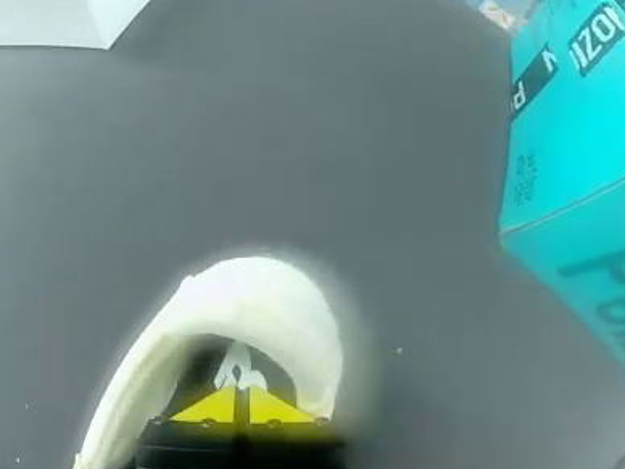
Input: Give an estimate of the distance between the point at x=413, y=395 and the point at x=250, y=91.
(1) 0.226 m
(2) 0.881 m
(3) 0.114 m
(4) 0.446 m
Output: (1)
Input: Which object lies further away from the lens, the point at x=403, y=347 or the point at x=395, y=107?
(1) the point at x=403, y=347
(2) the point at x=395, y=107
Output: (2)
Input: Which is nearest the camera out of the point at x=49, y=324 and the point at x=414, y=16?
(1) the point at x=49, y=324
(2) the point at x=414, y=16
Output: (1)
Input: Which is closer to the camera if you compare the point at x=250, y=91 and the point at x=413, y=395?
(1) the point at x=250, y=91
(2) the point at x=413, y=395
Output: (2)
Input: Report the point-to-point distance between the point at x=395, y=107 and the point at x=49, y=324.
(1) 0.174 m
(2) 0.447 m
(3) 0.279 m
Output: (3)
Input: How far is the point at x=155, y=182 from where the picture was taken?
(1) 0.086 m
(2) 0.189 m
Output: (2)
